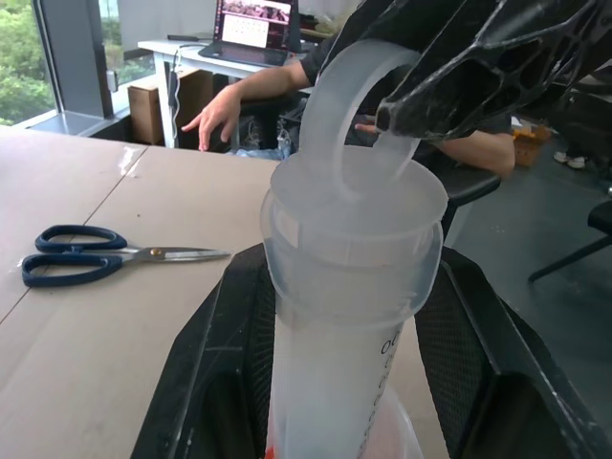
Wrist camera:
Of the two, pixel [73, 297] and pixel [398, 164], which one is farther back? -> pixel [73, 297]
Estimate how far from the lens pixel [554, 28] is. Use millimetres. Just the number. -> 63
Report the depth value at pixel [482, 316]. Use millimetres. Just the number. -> 65
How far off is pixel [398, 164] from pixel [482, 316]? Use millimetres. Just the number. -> 32
